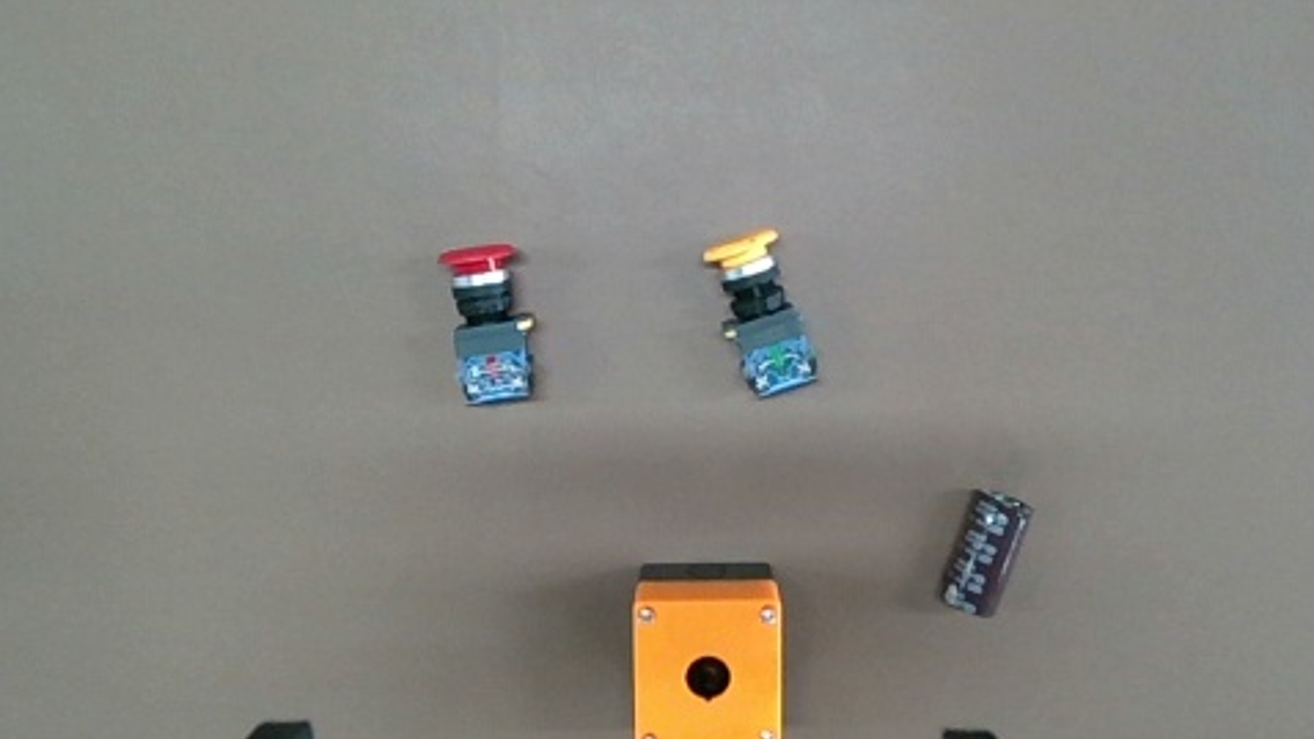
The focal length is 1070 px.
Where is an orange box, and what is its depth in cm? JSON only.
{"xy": [710, 619], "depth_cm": 51.5}
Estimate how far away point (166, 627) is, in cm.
57.4
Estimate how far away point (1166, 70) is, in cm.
54.4
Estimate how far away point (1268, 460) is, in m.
0.571
